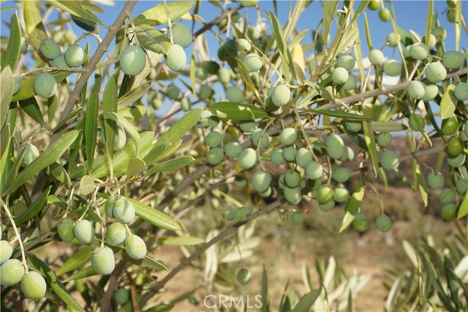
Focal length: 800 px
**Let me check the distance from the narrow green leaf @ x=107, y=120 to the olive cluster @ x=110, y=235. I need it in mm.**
85 mm

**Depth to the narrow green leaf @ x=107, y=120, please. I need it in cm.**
57.4 cm

